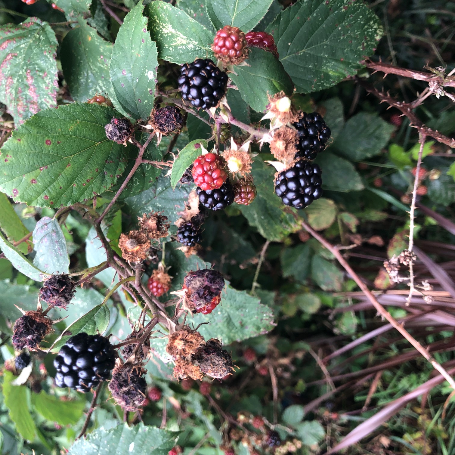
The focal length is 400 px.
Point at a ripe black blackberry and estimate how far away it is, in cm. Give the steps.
Position in the image: (84, 362)
Opposite edges: (55, 383), (109, 342)
Size in the image = sqrt((109 - 55)**2 + (383 - 342)**2) = 68 px
Actual size ~ 2.1 cm
Depth = focal length * actual size / size in the image = 400 * 2.1 / 68 = 12.4 cm
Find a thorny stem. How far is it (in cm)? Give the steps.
Position in the image: (413, 217)
Opposite edges: (407, 303), (421, 134)
Size in the image = sqrt((421 - 407)**2 + (303 - 134)**2) = 170 px
Actual size ~ 7.2 cm
Depth = focal length * actual size / size in the image = 400 * 7.2 / 170 = 16.9 cm
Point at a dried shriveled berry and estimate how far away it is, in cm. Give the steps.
Position in the image: (128, 386)
Opposite edges: (126, 363), (131, 411)
Size in the image = sqrt((131 - 126)**2 + (411 - 363)**2) = 48 px
Actual size ~ 1.6 cm
Depth = focal length * actual size / size in the image = 400 * 1.6 / 48 = 13.3 cm
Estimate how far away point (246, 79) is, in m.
0.132
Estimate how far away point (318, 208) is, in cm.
25.8
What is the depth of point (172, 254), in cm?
19.2
